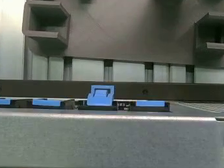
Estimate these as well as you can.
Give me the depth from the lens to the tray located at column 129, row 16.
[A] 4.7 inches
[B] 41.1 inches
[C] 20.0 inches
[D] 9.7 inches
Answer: D
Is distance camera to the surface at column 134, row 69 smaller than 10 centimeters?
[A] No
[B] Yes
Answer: A
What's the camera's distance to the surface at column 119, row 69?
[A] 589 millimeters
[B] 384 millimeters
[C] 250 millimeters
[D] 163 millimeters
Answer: C
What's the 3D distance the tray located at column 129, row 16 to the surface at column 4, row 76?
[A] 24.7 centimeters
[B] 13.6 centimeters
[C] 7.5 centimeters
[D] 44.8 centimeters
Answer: B
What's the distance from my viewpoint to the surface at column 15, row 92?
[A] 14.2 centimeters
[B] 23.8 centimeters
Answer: B
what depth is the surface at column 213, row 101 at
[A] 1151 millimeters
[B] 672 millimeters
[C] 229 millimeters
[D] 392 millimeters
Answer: C
